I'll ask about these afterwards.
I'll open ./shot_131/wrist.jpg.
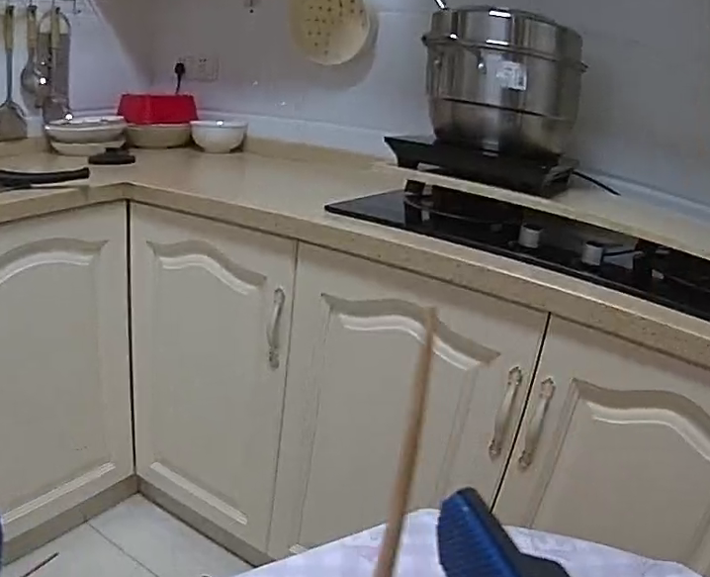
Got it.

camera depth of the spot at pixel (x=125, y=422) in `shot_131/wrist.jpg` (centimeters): 127.2
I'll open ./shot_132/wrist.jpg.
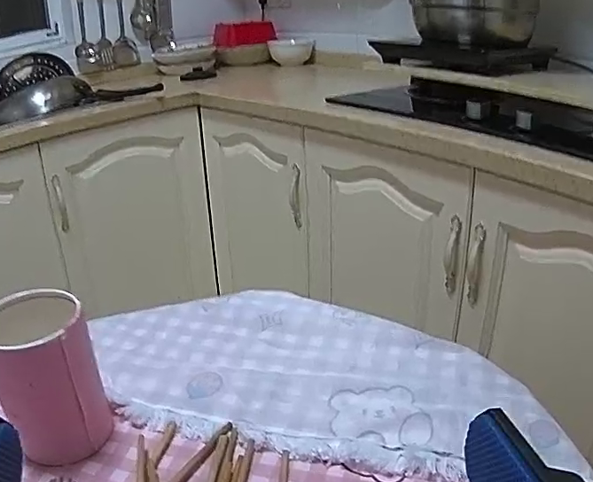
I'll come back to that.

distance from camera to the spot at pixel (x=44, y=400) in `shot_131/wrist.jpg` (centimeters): 104.9
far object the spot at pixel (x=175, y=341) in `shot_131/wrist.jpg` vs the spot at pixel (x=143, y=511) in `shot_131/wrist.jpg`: spot at pixel (x=143, y=511) in `shot_131/wrist.jpg`
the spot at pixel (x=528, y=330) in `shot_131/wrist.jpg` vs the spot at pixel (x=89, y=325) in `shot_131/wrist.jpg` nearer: spot at pixel (x=528, y=330) in `shot_131/wrist.jpg`
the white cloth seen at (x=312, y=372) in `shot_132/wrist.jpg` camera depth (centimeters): 45.0
